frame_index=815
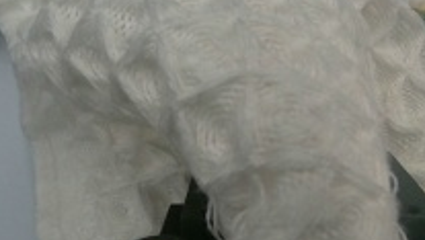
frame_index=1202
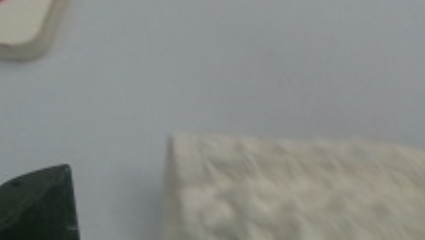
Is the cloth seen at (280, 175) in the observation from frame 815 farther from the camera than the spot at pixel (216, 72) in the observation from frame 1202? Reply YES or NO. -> NO
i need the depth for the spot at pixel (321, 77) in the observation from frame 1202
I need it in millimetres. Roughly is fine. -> 191mm
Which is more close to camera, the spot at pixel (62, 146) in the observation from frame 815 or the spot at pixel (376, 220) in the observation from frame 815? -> the spot at pixel (376, 220) in the observation from frame 815
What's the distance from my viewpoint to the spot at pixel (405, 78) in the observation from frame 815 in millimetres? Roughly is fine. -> 107mm
